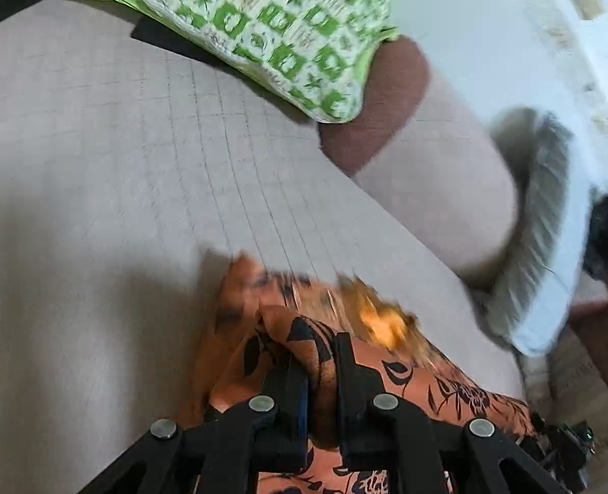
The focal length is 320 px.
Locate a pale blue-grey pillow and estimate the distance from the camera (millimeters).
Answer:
[542, 277], 520 millimeters

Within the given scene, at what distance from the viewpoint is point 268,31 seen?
0.322m

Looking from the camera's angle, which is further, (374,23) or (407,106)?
(407,106)

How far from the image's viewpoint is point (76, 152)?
21.9cm

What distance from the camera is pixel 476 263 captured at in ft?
2.020

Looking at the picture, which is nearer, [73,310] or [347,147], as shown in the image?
[73,310]

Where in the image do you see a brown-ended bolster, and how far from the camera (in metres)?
[400,113], 0.477 metres

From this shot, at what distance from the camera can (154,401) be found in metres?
0.187

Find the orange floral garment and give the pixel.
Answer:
(420, 390)

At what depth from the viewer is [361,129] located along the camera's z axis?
489 mm

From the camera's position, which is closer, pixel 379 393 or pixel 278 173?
pixel 379 393

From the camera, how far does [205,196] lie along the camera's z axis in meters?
0.296

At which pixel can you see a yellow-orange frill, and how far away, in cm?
(382, 319), 35.6 cm

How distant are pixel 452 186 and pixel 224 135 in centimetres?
41.6

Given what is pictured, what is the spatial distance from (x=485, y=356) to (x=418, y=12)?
78.5cm

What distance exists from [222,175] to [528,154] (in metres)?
0.812

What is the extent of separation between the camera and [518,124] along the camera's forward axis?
0.642 m

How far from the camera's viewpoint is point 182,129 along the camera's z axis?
30.9 centimetres

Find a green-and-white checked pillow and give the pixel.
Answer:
(241, 7)

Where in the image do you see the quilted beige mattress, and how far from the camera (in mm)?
(63, 217), 195 mm

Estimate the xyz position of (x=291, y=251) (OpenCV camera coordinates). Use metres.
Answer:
(-0.014, 0.005, 0.338)

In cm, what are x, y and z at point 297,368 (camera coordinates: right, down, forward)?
(-0.2, 3.7, 9.1)

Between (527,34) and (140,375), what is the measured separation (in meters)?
0.928
